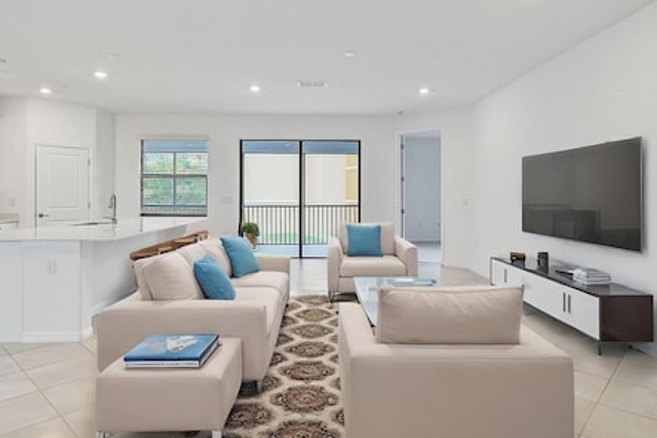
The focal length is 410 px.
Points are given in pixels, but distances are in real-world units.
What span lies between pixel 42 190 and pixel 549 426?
7.15 metres

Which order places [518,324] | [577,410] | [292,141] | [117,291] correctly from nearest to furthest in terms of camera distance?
[518,324]
[577,410]
[117,291]
[292,141]

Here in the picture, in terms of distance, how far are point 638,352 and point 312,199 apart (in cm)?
600

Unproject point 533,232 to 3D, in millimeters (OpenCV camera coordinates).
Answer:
(2342, 141, 4713)

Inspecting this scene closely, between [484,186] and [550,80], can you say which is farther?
[484,186]

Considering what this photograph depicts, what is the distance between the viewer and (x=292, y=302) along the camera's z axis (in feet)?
15.2

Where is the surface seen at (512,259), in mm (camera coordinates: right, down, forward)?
(2006, 424, 4512)

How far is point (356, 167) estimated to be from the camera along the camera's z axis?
306 inches

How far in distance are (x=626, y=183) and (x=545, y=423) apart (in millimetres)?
2543

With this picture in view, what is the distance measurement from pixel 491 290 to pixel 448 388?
0.44 m

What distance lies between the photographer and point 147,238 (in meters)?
4.86

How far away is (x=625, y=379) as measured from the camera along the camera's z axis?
2808 mm

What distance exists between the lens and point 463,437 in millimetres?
1593

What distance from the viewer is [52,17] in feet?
10.9

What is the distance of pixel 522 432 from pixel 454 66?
396 centimetres

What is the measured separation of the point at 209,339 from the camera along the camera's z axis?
221 centimetres

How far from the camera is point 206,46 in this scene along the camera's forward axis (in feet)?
13.1

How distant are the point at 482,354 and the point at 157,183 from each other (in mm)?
7285

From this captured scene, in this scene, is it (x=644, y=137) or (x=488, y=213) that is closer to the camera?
(x=644, y=137)

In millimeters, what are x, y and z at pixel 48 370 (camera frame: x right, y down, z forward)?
(-1966, 1052, 3003)

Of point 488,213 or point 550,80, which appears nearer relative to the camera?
point 550,80

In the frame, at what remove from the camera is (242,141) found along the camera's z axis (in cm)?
755

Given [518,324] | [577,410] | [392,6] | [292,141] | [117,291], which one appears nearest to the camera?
[518,324]
